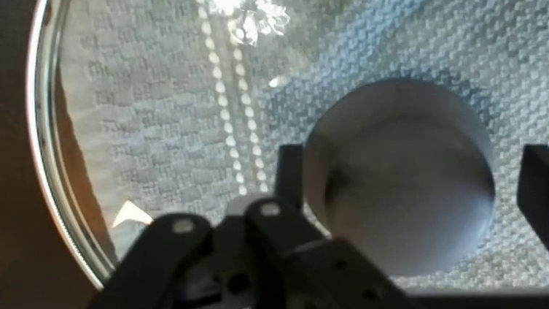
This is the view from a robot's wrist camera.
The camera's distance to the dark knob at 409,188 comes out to 6.1 in.
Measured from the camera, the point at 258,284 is 4.7 in away.
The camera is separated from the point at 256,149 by 8.1 in.
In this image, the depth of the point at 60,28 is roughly 7.5 in.
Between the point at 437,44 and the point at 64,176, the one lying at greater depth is the point at 64,176.
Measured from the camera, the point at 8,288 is 9.7 in away.
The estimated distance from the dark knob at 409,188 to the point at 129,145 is 4.3 in.
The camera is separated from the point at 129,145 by 8.1 in.
